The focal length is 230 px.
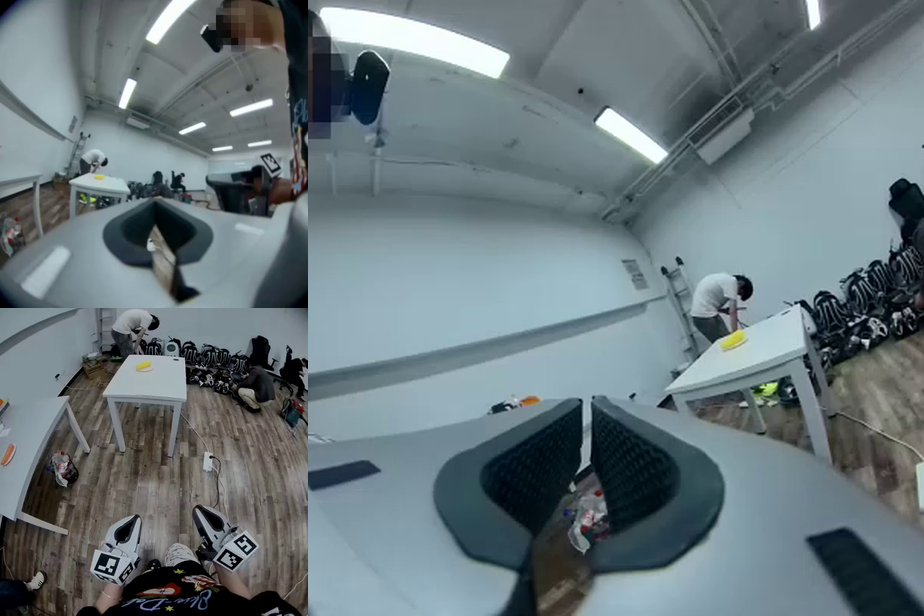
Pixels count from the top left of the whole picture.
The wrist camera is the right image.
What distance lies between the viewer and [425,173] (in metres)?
1.561

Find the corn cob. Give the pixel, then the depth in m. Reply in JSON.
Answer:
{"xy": [734, 340], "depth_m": 1.300}

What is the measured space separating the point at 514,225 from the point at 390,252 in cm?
142.3

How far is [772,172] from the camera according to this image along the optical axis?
3.003 metres

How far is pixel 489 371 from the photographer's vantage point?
1.763 metres

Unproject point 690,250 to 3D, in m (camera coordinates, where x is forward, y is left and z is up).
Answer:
(4.068, -1.374, 1.029)

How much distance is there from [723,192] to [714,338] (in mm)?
2615

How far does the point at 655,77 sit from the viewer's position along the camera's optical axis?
6.800 ft

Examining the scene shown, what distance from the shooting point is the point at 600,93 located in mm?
2027

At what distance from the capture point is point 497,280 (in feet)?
6.709

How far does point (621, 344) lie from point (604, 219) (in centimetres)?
227.8

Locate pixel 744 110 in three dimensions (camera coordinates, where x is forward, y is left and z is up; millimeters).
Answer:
(2432, -1930, 2696)

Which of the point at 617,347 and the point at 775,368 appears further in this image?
the point at 617,347

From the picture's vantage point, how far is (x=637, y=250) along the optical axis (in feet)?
14.354

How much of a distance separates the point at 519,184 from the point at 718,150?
10.083 ft

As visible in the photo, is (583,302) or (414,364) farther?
(583,302)

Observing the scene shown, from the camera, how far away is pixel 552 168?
104.90 inches

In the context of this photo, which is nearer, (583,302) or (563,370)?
(563,370)
